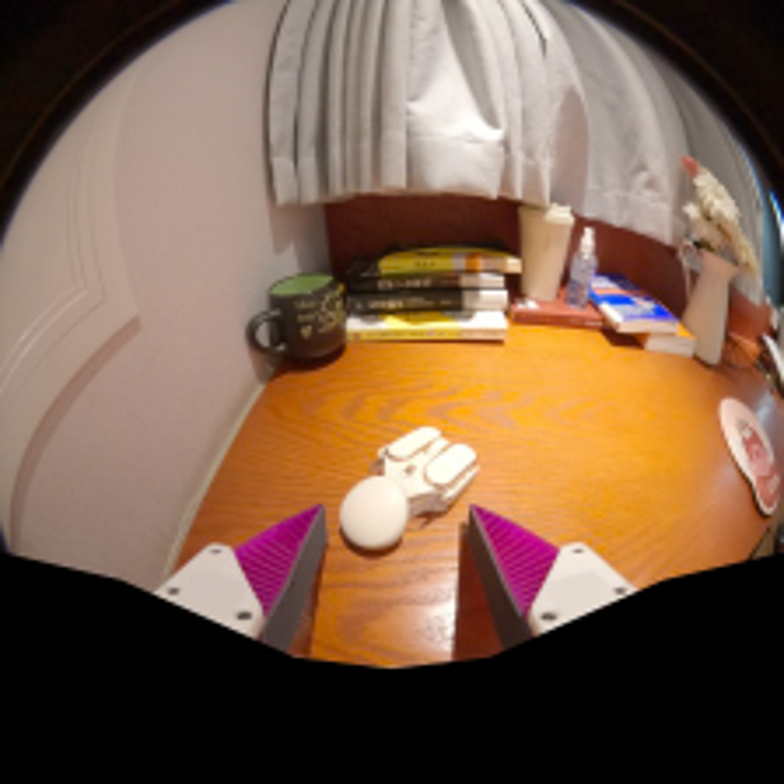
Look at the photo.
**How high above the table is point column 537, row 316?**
1.5 cm

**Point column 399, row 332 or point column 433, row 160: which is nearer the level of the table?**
point column 399, row 332

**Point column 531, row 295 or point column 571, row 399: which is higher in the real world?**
point column 531, row 295

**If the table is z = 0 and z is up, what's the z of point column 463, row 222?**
13.0 cm

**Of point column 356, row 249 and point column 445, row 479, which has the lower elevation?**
point column 445, row 479

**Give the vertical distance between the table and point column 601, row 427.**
0.0 cm

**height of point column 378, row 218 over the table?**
13.8 cm

